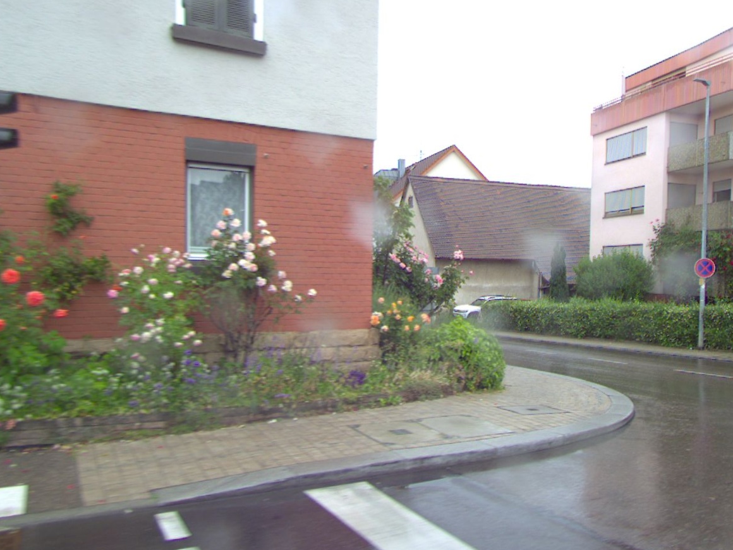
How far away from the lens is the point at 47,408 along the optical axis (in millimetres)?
5916

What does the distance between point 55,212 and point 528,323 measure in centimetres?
2415

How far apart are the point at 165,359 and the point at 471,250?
33.2 meters

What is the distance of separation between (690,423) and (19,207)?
19439 mm

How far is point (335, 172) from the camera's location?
350 inches

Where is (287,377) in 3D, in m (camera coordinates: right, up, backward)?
(-0.91, -1.15, -7.26)

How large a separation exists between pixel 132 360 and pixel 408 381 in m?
3.33

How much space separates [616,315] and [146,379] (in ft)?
65.8

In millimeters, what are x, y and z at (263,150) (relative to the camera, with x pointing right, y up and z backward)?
(-1366, 1588, -8399)

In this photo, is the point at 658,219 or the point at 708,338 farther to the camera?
the point at 658,219

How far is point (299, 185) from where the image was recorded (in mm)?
8634

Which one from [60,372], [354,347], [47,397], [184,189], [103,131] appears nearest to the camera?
[47,397]

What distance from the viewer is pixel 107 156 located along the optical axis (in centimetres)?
760

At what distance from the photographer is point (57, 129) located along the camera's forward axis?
7.37 m

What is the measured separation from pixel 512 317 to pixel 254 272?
2372 centimetres

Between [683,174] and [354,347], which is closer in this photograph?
[354,347]

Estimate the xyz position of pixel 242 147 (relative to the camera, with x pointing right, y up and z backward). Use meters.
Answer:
(-1.61, 1.59, -8.27)

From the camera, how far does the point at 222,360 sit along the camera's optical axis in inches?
295

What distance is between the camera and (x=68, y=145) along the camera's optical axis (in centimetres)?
741

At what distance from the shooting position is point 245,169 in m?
8.45

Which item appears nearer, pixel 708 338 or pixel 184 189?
pixel 184 189

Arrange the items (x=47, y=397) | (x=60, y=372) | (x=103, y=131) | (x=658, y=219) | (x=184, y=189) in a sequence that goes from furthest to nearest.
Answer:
(x=658, y=219) > (x=184, y=189) > (x=103, y=131) > (x=60, y=372) > (x=47, y=397)

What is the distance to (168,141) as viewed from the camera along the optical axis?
7884mm
